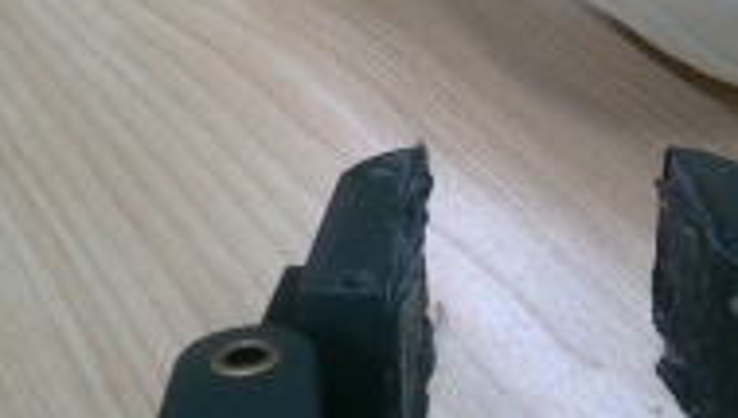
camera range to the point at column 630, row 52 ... 7.9 inches
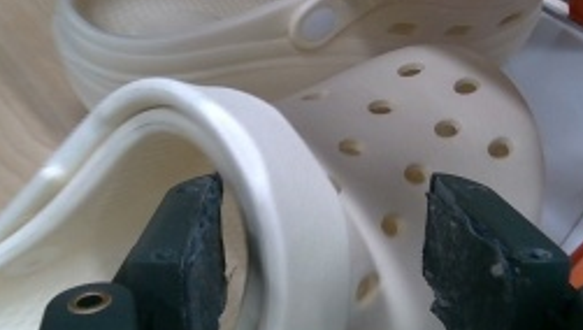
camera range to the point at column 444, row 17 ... 9.6 inches
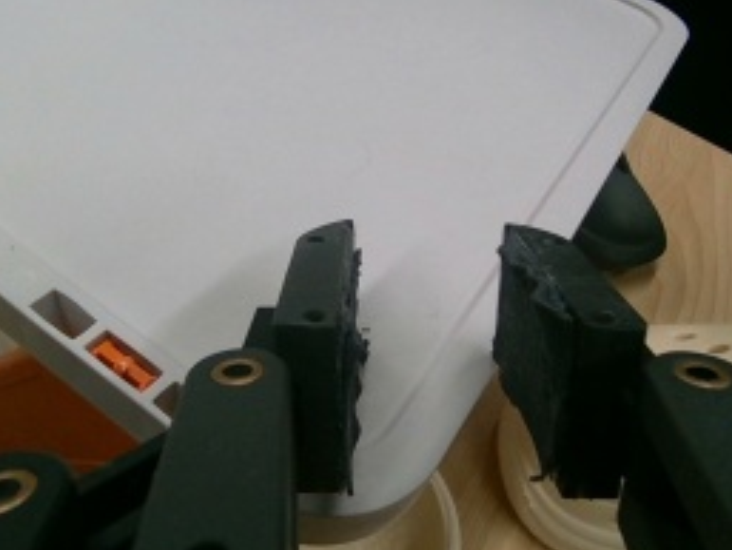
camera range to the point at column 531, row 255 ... 3.6 inches
